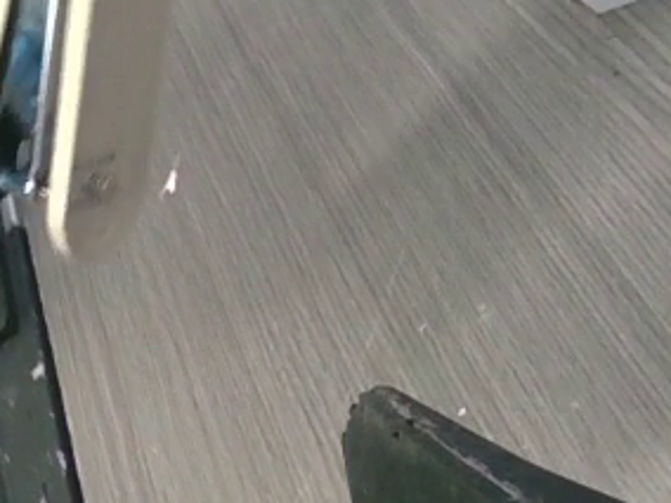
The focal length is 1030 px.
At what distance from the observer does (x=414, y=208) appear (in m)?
0.39

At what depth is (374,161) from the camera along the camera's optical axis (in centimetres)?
40.8

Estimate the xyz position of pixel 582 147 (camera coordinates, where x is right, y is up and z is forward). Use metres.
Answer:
(0.074, 0.033, 0.355)

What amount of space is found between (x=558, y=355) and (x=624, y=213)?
4.7cm

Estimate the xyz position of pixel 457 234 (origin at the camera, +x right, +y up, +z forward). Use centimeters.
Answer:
(3.9, 0.5, 37.2)

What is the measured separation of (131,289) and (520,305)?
0.20 meters

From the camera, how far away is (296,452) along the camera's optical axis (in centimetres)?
37.9

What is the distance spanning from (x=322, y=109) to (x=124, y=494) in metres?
0.18

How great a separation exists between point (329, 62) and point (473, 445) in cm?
33.9

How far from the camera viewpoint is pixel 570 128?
361 millimetres

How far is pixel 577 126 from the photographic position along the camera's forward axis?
359 mm

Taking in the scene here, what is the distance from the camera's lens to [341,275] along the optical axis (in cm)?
39.7

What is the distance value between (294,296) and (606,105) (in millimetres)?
129

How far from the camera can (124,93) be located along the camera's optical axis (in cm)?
24.8

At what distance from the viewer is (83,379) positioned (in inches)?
18.62

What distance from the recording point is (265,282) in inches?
16.55

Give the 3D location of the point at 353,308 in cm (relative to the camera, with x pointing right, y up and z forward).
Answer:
(0.4, -2.1, 38.8)

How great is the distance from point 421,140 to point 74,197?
0.17m
